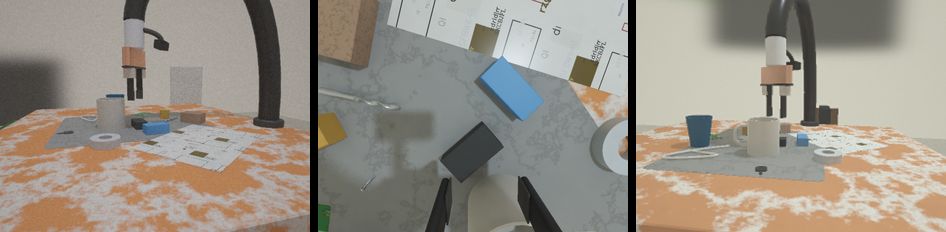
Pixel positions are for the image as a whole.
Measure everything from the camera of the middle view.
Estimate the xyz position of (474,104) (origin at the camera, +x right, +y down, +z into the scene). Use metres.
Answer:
(0.001, -0.014, 0.230)

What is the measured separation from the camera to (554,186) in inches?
9.71

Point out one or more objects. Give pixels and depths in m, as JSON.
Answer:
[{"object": "bolt", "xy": [367, 184], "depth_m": 0.235}, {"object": "box", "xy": [511, 89], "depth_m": 0.202}, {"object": "block", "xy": [471, 152], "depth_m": 0.214}]

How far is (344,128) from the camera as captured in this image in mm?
229

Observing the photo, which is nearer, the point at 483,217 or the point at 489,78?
the point at 483,217

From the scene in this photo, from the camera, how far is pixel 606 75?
23.0 centimetres

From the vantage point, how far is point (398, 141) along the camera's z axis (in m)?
0.23

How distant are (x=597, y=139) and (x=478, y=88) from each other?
0.527 ft

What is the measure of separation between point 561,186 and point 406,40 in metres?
0.27

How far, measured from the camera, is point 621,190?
9.84 inches

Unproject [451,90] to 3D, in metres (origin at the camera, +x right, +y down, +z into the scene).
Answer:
(-0.026, -0.031, 0.227)

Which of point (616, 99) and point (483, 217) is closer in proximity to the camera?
point (483, 217)

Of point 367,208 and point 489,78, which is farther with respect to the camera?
point 367,208

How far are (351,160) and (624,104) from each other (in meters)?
0.35

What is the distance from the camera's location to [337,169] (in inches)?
9.26

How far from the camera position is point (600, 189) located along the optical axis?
0.25 metres

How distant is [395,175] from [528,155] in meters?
0.17

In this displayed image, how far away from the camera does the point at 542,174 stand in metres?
0.24
